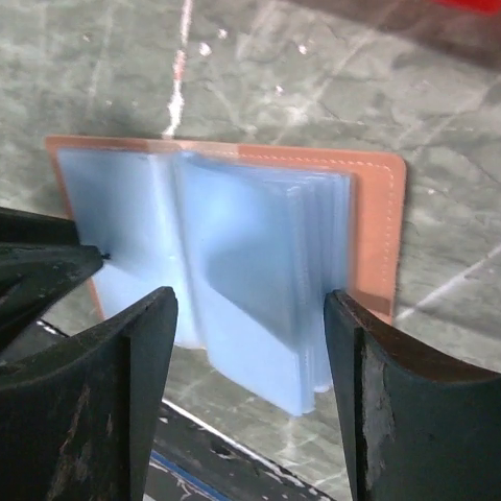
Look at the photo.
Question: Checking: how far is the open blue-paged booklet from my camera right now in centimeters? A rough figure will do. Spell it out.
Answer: fifteen centimetres

